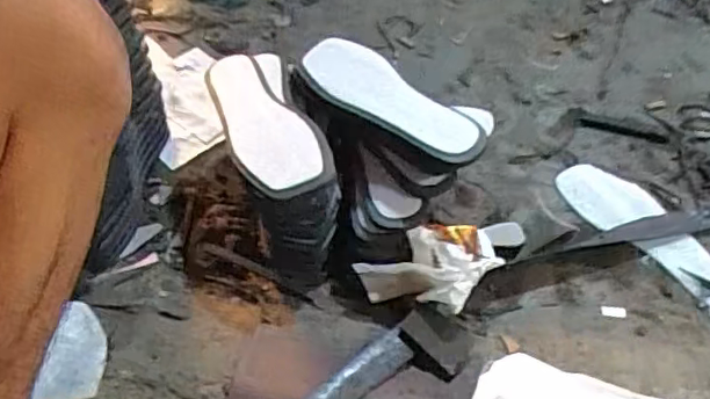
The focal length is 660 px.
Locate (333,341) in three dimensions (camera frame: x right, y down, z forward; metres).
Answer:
(-0.022, 0.148, 0.692)

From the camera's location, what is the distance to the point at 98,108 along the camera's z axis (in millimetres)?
365

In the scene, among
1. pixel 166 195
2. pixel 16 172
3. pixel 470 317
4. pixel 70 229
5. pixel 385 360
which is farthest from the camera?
pixel 166 195

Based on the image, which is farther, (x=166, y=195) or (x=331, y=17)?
(x=331, y=17)

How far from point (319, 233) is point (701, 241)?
0.452m

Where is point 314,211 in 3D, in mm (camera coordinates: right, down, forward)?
(-42, 13, 701)

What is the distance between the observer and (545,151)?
884 millimetres

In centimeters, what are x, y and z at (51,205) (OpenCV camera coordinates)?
(-17.1, 0.4, 37.2)

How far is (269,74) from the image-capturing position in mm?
847

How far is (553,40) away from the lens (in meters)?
1.014

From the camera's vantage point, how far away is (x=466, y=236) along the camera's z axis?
2.574ft

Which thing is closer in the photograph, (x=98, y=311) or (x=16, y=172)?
(x=16, y=172)

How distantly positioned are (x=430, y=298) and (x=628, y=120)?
1.410 feet

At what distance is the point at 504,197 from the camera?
2.768 feet

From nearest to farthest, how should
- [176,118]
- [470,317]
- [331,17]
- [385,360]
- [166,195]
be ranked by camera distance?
[385,360] < [470,317] < [166,195] < [176,118] < [331,17]

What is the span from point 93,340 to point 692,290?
0.651m

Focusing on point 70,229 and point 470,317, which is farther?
point 470,317

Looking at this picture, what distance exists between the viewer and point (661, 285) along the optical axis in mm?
753

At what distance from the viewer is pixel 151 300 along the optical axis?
73.8 cm

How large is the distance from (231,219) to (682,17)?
76.8cm

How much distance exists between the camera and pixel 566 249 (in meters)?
0.779

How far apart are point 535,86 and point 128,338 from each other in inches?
25.23

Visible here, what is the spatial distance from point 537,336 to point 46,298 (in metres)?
0.494
